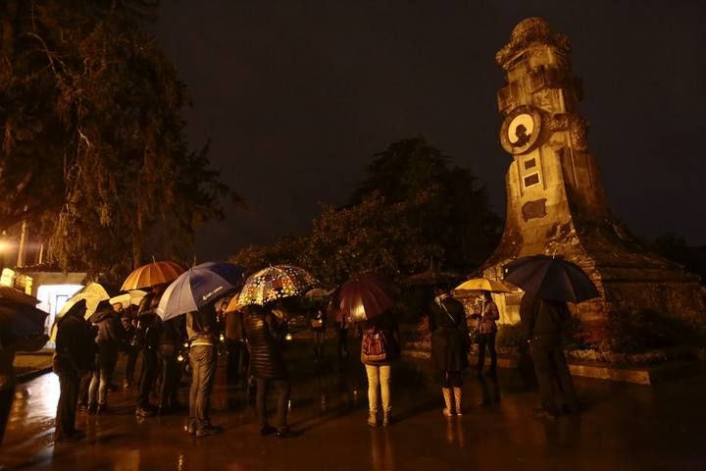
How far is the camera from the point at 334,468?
448 cm

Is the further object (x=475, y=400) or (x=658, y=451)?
(x=475, y=400)

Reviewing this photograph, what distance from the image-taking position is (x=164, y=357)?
22.0ft

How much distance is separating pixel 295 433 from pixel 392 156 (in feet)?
99.4

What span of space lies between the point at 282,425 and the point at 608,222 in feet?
44.2

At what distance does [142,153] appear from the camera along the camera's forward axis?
13133 mm

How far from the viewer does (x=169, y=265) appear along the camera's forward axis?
7.54 m

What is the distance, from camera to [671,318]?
37.5 feet

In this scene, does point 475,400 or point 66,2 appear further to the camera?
point 66,2

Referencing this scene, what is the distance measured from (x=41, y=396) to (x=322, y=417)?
6341mm

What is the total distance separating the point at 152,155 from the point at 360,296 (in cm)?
976

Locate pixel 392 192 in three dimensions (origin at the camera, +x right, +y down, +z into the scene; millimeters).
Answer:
(2965, -3184, 33438)

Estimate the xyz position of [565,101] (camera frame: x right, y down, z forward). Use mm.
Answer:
(7147, -4506, 15078)

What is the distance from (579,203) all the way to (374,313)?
11.6 meters

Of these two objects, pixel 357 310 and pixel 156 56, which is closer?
pixel 357 310

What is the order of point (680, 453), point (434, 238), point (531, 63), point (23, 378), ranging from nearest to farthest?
point (680, 453), point (23, 378), point (531, 63), point (434, 238)

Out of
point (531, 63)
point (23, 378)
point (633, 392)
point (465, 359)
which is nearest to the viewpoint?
point (465, 359)

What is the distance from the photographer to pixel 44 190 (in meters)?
13.2

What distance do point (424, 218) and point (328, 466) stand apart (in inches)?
927

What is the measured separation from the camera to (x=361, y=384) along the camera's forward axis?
363 inches

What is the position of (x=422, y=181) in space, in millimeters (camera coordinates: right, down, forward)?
(4642, -3655, 30078)

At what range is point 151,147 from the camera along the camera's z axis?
12859 mm

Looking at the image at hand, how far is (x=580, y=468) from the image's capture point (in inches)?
166
